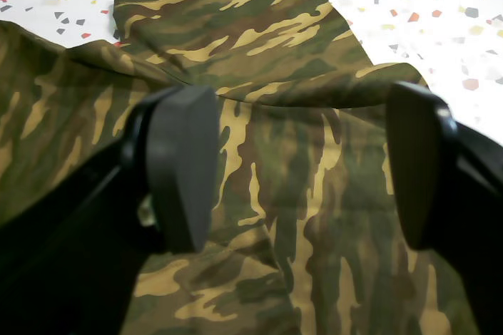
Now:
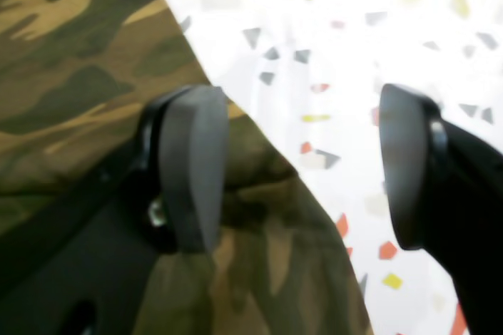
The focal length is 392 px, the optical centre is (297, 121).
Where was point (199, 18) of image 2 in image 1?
[366, 40]
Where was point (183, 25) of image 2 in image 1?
[360, 42]
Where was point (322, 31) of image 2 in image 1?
[430, 45]
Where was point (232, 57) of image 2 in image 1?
[383, 56]
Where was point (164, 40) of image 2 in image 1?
[352, 48]
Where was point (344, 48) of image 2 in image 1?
[442, 54]
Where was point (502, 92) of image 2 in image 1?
out of view
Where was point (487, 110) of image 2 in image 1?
out of view
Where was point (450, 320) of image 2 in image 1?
out of view
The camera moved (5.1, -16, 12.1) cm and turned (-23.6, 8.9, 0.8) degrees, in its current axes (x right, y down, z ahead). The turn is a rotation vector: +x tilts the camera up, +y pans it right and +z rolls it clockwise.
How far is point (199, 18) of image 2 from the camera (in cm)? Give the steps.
Same point in image 1: (366, 40)
Lens distortion: small
With the camera's turn undone = (366, 40) rotated by (23.6, -8.9, -0.8) degrees = (308, -154)
Disparity in y = -154 - 18 = -172 px
Pixels from centre = -154 - 121 = -275 px
Depth = (focal length × move down - pixels from centre × move ahead) / disparity = (392 × (-16) - (-275) × 12.1) / (-172) = (-6272 - (-3327.5)) / (-172) = -2944.5 / (-172) = 17.1 cm
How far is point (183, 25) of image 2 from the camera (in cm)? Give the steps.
Same point in image 1: (360, 42)
Lens distortion: small
With the camera's turn undone = (360, 42) rotated by (23.6, -8.9, -0.8) degrees = (301, -152)
Disparity in y = -152 - 25 = -177 px
Pixels from centre = -152 - 121 = -273 px
Depth = (focal length × move down - pixels from centre × move ahead) / disparity = (392 × (-16) - (-273) × 12.1) / (-177) = (-6272 - (-3303.3)) / (-177) = -2968.7 / (-177) = 16.8 cm
